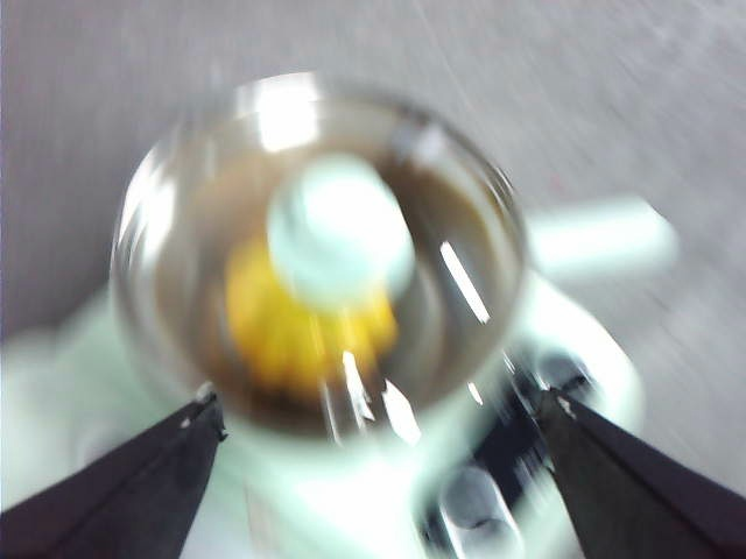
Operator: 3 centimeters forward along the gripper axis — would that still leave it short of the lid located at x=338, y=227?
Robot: yes
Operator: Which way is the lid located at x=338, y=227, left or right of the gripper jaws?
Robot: I'd say left.
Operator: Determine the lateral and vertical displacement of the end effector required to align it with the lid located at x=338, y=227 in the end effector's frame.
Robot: It's 1.4 centimeters left and 2.9 centimeters up in the gripper's frame.
